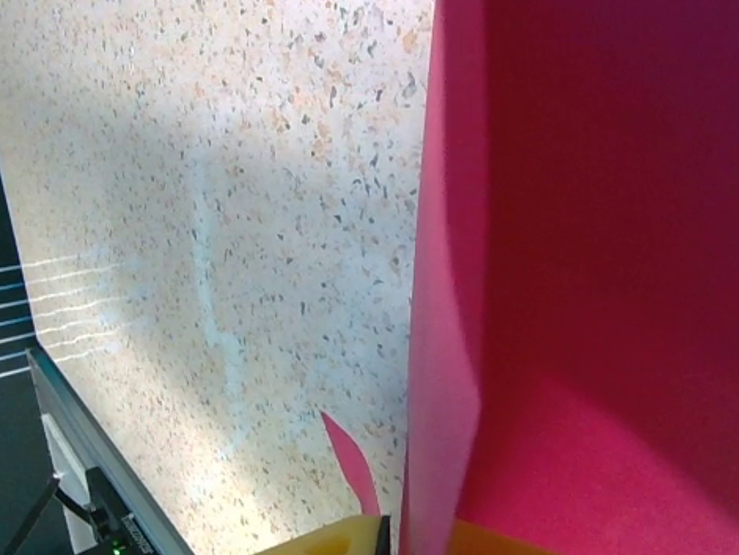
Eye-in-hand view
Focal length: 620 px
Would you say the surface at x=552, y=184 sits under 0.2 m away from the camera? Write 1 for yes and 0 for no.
1
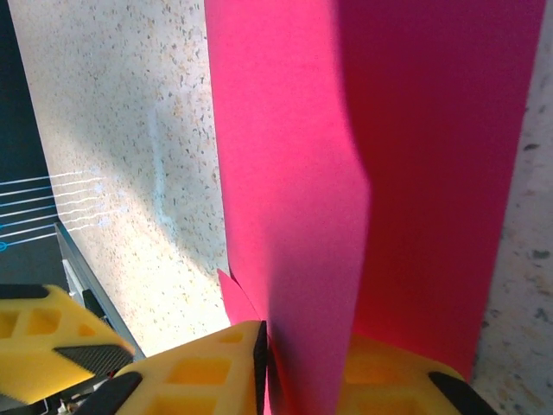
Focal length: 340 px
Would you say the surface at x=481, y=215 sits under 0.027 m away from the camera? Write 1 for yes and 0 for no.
0
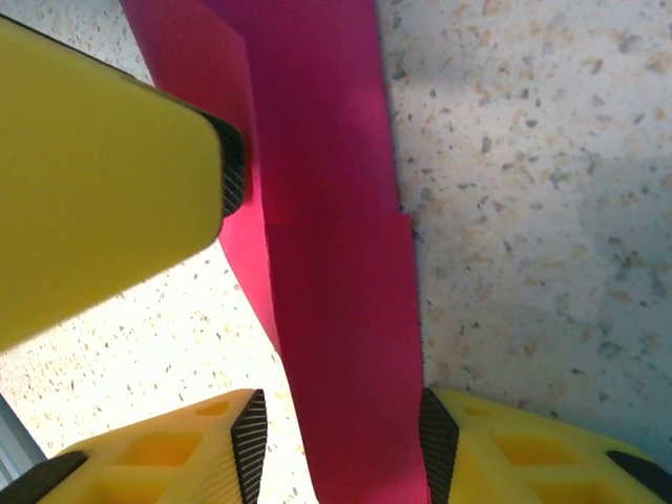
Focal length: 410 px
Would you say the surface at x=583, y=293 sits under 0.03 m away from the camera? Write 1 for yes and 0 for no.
0
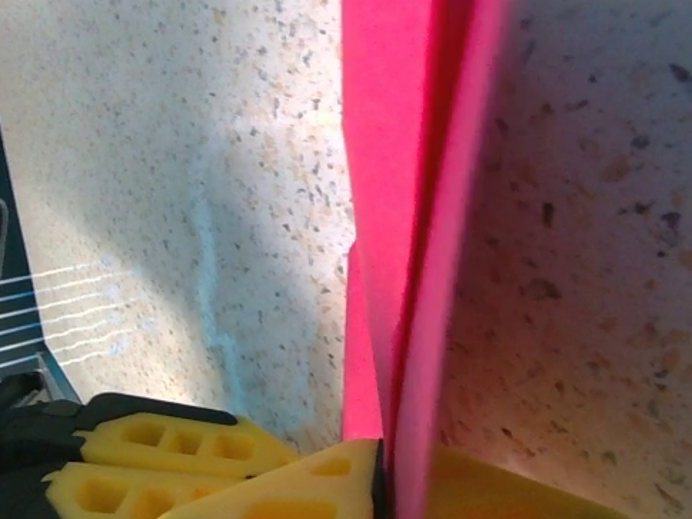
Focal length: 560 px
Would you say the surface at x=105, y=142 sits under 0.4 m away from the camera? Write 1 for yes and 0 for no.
1
